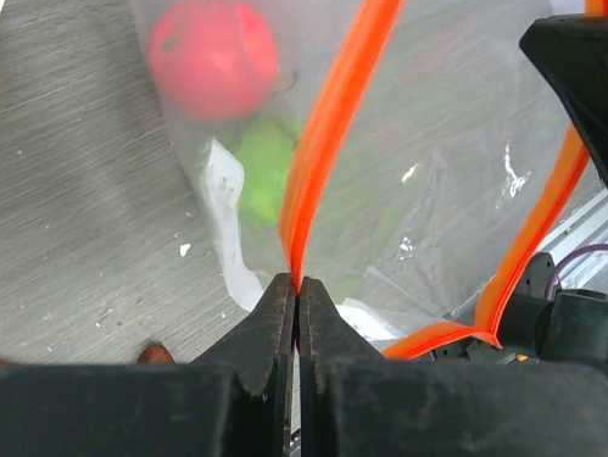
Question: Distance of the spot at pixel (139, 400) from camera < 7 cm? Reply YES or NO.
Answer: YES.

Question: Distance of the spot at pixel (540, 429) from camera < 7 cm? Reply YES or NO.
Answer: YES.

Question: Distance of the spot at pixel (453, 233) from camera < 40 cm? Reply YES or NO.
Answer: NO.

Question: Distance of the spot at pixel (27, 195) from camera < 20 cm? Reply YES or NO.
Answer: NO.

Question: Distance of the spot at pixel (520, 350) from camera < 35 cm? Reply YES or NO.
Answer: NO.

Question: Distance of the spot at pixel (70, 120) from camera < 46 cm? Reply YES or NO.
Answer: YES.

